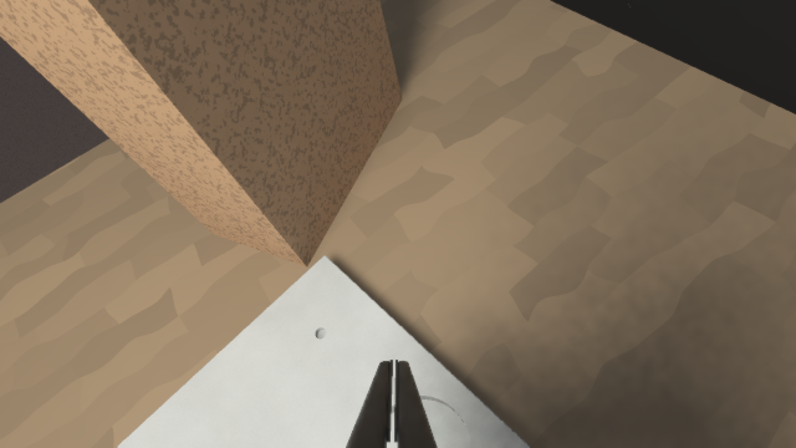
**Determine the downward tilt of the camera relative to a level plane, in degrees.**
56

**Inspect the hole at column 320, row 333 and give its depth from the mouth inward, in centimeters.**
0.3

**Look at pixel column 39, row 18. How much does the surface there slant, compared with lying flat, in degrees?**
90

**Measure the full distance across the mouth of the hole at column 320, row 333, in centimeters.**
0.6

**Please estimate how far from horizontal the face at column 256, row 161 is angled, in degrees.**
90

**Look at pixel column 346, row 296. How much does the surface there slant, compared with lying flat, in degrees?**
0

